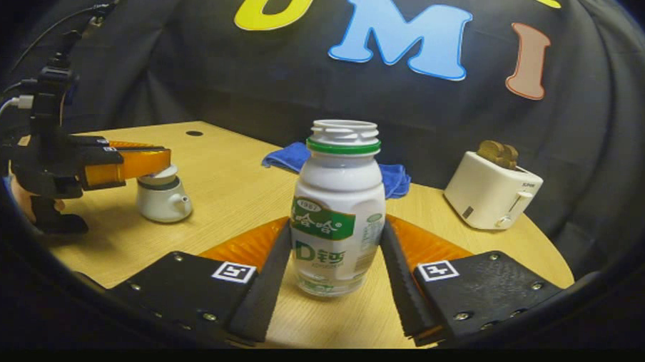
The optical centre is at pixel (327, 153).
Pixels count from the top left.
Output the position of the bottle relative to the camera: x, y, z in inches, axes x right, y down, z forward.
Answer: (0.2, 1.1, 4.5)
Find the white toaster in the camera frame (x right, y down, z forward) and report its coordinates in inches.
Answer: (10.9, 3.0, 12.8)
